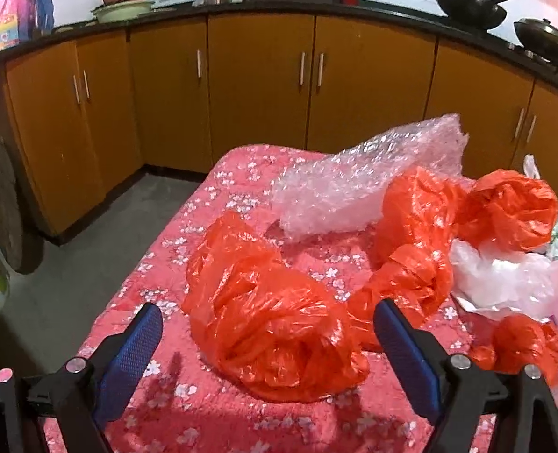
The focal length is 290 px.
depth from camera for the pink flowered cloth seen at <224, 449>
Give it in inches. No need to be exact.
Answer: 5 in
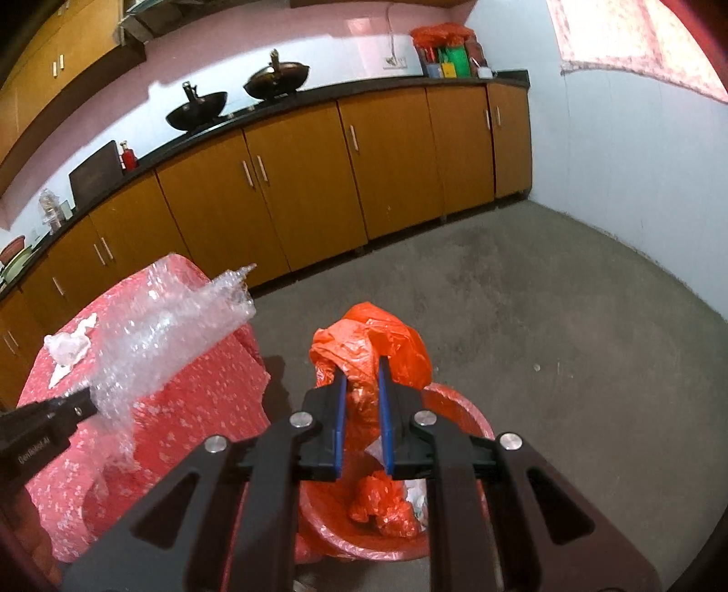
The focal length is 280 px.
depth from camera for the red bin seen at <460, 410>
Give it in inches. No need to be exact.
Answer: 15 in
